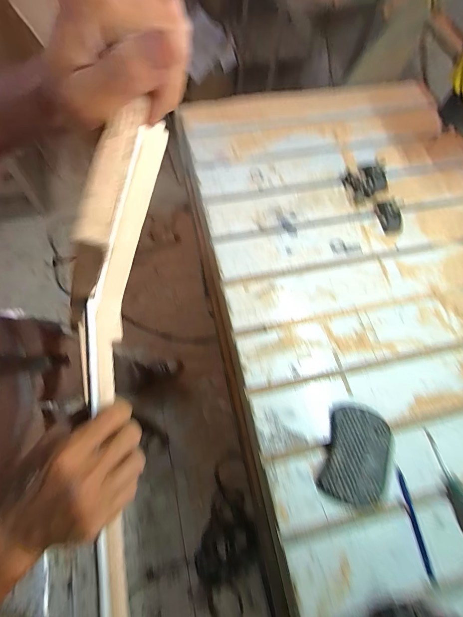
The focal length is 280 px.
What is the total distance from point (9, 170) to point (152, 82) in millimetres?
1688

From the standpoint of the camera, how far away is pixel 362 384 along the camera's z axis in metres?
0.49

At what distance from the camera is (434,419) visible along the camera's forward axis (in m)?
0.47

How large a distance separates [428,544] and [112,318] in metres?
0.53

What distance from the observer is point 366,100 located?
74.9cm

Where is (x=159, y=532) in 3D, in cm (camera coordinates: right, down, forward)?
(-27.3, 85.6, 108.6)

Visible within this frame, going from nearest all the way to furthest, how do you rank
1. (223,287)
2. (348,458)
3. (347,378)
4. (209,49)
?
(348,458) → (347,378) → (223,287) → (209,49)

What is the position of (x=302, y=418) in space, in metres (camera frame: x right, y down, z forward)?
(0.115, 0.179, 0.462)

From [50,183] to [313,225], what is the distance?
1423mm

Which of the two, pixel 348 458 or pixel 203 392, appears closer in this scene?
pixel 348 458

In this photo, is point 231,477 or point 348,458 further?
point 231,477

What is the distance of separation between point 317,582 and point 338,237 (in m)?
0.57

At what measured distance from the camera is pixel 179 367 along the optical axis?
51.20 inches

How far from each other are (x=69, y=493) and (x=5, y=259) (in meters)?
1.67

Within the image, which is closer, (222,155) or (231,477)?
(222,155)

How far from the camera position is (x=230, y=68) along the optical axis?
1.43 m

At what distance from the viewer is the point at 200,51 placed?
1.38m

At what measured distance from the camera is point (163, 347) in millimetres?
1375

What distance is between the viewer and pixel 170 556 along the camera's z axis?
1005 mm

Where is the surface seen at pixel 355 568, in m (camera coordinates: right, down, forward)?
(0.174, 0.365, 0.399)

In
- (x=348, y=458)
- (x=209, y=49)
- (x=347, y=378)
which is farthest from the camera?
(x=209, y=49)

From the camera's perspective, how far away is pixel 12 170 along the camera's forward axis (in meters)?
1.38

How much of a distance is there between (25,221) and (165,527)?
156.7 cm
